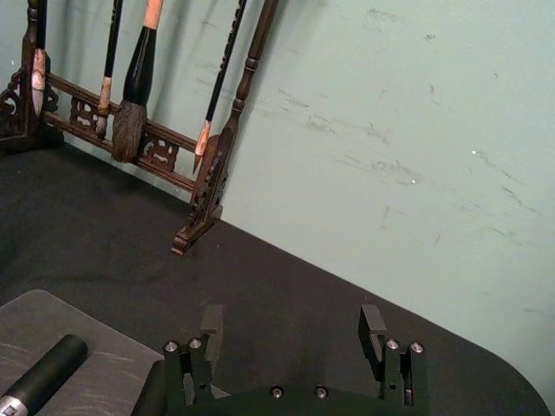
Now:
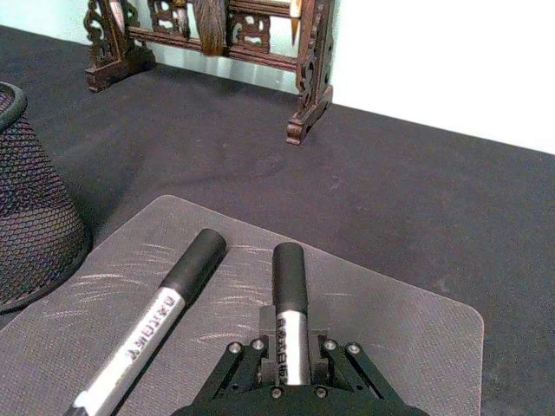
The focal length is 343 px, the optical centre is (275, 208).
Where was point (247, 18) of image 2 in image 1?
[160, 141]
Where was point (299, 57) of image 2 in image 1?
[196, 183]
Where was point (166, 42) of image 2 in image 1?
[80, 136]
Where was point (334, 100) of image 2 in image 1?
[222, 218]
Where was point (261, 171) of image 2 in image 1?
[140, 277]
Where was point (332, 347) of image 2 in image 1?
out of view
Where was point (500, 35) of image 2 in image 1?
[344, 204]
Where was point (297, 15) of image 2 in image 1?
[201, 154]
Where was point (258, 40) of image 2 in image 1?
[165, 159]
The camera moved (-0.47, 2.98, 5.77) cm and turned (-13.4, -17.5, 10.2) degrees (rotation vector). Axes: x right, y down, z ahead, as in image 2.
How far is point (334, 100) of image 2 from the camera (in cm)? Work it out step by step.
Match in image 1: (222, 218)
Lens distortion: small
With the camera's turn undone = (222, 218) rotated by (13.4, 17.5, -10.2) degrees = (323, 137)
Disparity in y = 137 - 100 = 37 px
Pixels from centre = 137 - 208 = -71 px
Depth = (focal length · move down - pixels from centre · move ahead) / disparity = (343 · 2.98 - (-71) · 5.77) / 37 = (1022.14 - (-409.67)) / 37 = 1431.81 / 37 = 38.7 cm
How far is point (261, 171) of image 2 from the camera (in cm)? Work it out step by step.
Match in image 1: (140, 277)
Lens distortion: small
With the camera's turn undone = (140, 277) rotated by (13.4, 17.5, -10.2) degrees = (259, 206)
Disparity in y = 206 - 171 = 35 px
Pixels from centre = 206 - 208 = -2 px
Depth = (focal length · move down - pixels from centre · move ahead) / disparity = (343 · 2.98 - (-2) · 5.77) / 35 = (1022.14 - (-11.54)) / 35 = 1033.68 / 35 = 29.5 cm
